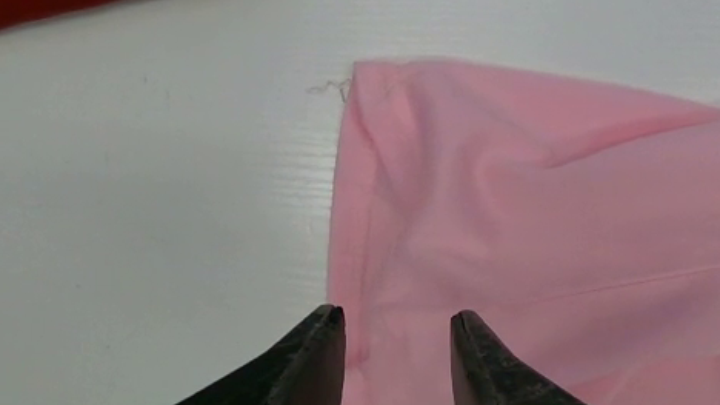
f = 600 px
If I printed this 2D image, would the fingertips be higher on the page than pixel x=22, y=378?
yes
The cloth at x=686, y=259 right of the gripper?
yes
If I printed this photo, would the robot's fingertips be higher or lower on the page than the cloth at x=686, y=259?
lower
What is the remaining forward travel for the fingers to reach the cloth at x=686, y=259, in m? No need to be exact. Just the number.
0.07
